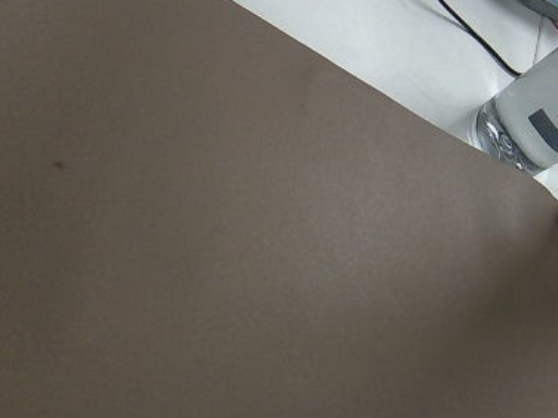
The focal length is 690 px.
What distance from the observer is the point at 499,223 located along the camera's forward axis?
14.02 inches

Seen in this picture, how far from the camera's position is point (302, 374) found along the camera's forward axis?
0.924ft

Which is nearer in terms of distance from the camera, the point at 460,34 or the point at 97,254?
the point at 97,254

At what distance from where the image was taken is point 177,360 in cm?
26.3

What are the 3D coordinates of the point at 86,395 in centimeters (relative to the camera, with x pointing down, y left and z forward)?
(6.5, 6.7, 24.6)

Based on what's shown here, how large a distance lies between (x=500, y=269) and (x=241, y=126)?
15.1 cm

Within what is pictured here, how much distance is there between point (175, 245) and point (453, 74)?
33.4cm

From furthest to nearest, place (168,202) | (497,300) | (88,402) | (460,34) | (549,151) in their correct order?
(460,34)
(549,151)
(497,300)
(168,202)
(88,402)

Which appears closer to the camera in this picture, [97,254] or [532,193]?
[97,254]

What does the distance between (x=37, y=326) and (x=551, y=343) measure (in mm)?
244

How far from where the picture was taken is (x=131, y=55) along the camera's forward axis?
0.299 m

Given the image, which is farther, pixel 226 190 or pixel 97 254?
pixel 226 190

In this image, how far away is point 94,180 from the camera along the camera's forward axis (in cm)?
27.3

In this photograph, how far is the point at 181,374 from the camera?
0.859 feet

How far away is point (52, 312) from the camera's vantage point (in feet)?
0.821

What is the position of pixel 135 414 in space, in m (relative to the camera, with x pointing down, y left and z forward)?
(0.073, 0.051, 0.250)

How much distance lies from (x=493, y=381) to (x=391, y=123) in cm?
13.6

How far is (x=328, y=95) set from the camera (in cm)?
33.7

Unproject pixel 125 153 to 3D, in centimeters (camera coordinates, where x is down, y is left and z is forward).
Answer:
(-2.2, 6.2, 28.3)

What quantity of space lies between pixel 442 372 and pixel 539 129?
245 millimetres

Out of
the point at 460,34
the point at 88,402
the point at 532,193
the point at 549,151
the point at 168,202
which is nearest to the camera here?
the point at 88,402

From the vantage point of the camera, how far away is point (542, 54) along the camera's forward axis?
594mm
